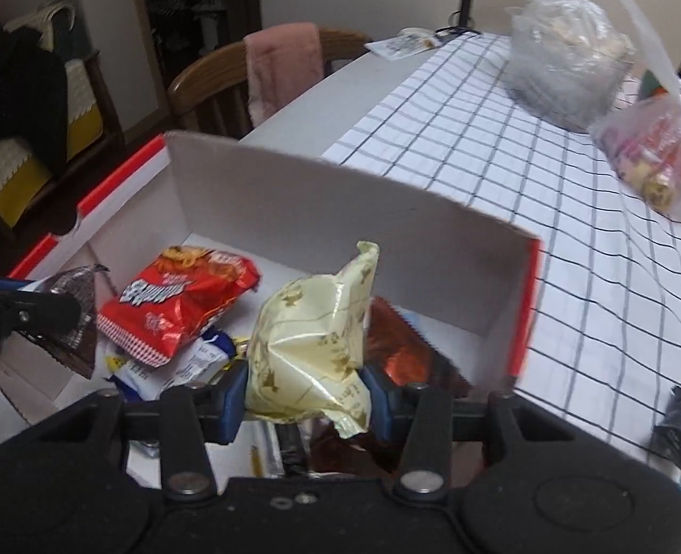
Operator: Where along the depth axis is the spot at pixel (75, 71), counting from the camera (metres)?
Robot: ~1.247m
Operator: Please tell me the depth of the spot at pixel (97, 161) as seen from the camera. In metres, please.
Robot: ~1.602m
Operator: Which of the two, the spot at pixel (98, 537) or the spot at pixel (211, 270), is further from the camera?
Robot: the spot at pixel (211, 270)
